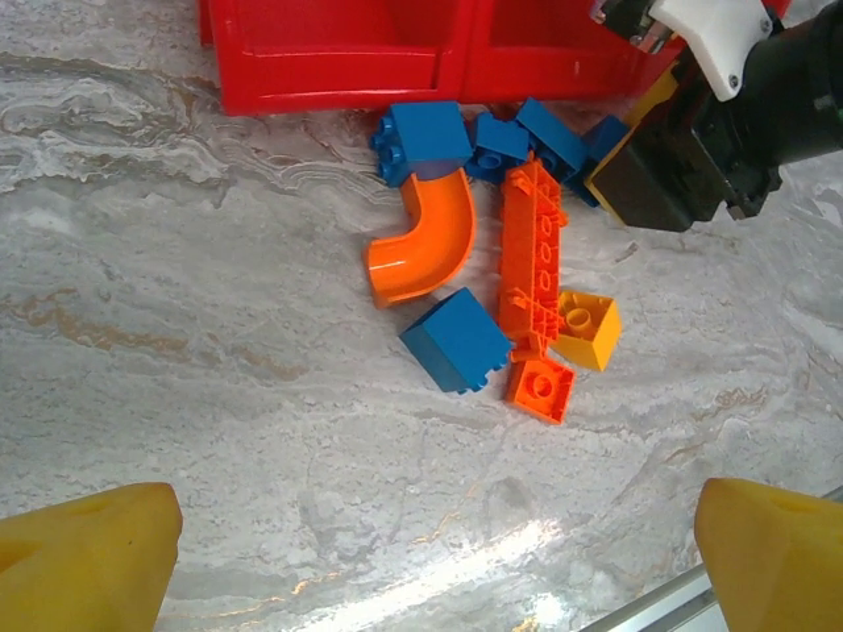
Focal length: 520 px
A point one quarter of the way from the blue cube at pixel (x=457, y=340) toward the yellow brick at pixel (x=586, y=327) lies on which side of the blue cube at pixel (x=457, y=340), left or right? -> Right.
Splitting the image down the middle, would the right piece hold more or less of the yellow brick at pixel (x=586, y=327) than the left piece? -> More.
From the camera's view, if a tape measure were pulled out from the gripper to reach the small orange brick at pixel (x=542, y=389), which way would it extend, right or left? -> Right.
